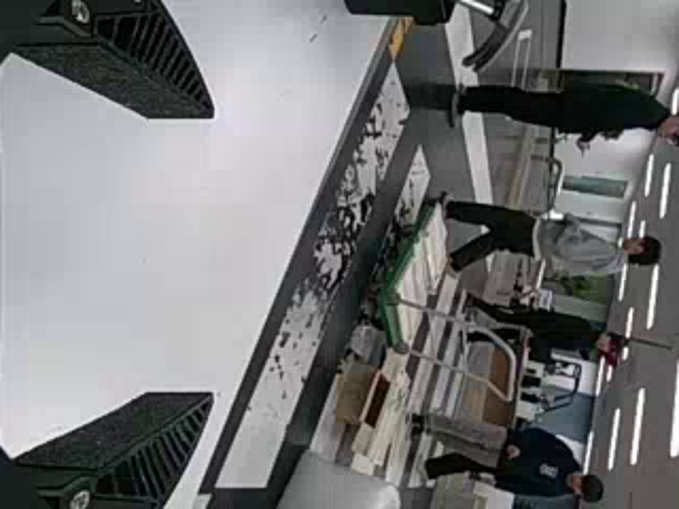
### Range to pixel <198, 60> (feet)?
1.5 feet

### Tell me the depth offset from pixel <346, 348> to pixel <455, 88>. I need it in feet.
3.1 feet

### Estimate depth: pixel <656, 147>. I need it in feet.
27.7 feet

